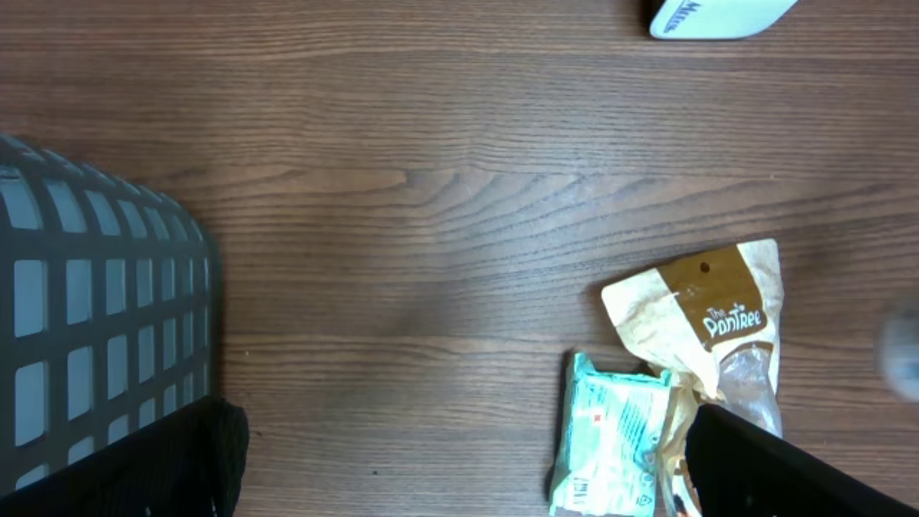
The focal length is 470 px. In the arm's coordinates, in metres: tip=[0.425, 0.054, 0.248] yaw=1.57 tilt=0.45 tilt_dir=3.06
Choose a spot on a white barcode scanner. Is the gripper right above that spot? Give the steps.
White barcode scanner: at (697, 23)
Spot straight below the gripper: (446, 303)
Gap right in the image ≈ 0.171 m
Gap up in the image ≈ 0.199 m
Image right, in the arm's axes = (cos(yaw), sin(yaw)) = (cos(1.57), sin(1.57)) = (0.001, 1.000)
Image up, in the arm's axes = (-sin(yaw), cos(yaw)) = (-1.000, 0.001)
Move = gap right × image right + gap up × image up = 0.171 × (0.001, 1.000) + 0.199 × (-1.000, 0.001) = (-0.199, 0.171) m
Target = tip + move = (0.425, 0.054) + (-0.199, 0.171) = (0.226, 0.225) m
Distance to move = √((-0.199)² + 0.171²) = 0.262 m
Lined up (within 0.02 m)? 0.262 ≥ 0.02, so no
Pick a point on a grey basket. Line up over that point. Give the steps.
Grey basket: at (109, 309)
Spot straight below the gripper: (446, 303)
Gap right in the image ≈ -0.145 m
Gap up in the image ≈ 0.010 m
Image right, in the arm's axes = (cos(yaw), sin(yaw)) = (cos(1.57), sin(1.57)) = (0.001, 1.000)
Image up, in the arm's axes = (-sin(yaw), cos(yaw)) = (-1.000, 0.001)
Move = gap right × image right + gap up × image up = -0.145 × (0.001, 1.000) + 0.010 × (-1.000, 0.001) = (-0.010, -0.145) m
Target = tip + move = (0.425, 0.054) + (-0.010, -0.145) = (0.415, -0.091) m
Distance to move = √((-0.010)² + (-0.145)²) = 0.145 m
Lined up already (within 0.02 m)? 0.145 ≥ 0.02, so no
